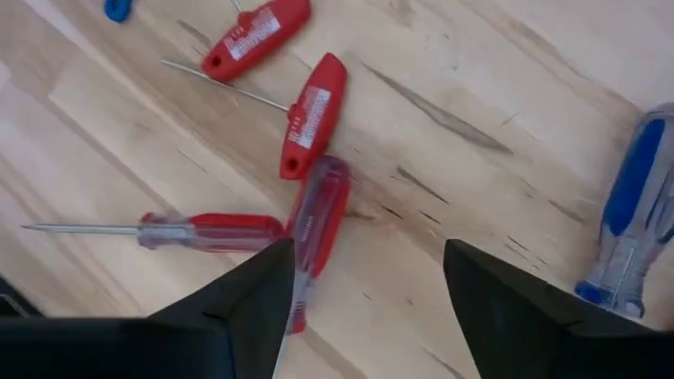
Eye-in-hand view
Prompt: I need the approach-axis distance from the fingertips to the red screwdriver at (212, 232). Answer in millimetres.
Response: Still 92 mm.

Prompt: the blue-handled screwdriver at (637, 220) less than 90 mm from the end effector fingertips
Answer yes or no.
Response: No.

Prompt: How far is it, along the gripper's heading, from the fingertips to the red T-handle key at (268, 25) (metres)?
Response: 0.122 m or so.

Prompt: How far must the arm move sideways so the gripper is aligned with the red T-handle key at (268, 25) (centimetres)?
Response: Maybe 5.2 cm left.

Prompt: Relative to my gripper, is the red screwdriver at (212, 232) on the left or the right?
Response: Left, as far as I can tell.

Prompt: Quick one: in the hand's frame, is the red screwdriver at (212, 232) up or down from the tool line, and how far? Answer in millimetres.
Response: Shift 42 mm down.

